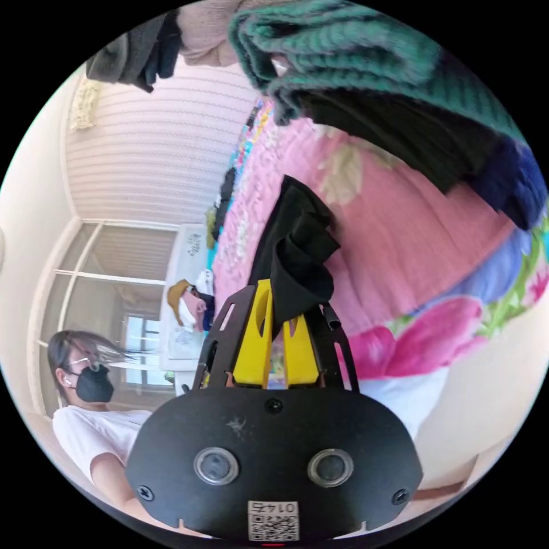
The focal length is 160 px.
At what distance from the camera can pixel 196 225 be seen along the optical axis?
6.565 ft

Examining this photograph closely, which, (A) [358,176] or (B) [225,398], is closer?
(B) [225,398]

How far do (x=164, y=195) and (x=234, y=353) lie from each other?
2239mm

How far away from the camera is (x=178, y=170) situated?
4.323 feet

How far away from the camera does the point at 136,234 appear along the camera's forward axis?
176.0cm

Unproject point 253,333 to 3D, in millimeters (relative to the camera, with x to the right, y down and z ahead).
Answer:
(-11, 26, 78)

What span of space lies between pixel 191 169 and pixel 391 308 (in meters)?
2.03

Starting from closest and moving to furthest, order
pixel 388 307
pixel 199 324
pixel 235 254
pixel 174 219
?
pixel 388 307 → pixel 235 254 → pixel 199 324 → pixel 174 219

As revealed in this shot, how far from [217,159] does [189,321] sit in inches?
63.09

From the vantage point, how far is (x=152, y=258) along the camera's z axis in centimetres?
216.8

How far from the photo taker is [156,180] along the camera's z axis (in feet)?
4.33

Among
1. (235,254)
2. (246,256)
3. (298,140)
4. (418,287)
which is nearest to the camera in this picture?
(418,287)

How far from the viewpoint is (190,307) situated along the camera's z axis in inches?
35.03

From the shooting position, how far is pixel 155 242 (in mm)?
1969

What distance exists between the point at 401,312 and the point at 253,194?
48.3cm

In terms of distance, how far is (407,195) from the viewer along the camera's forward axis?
9.0 cm

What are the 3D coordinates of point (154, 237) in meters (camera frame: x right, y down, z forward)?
(-1.777, -0.642, 1.900)

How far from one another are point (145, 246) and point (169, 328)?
5.052ft

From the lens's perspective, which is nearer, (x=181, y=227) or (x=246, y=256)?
(x=246, y=256)

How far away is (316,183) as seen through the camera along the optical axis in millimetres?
192

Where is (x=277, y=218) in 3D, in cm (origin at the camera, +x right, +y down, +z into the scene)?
(0.3, -10.4, 25.3)

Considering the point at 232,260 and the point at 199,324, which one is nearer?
the point at 232,260

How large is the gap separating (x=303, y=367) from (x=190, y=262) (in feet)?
6.45
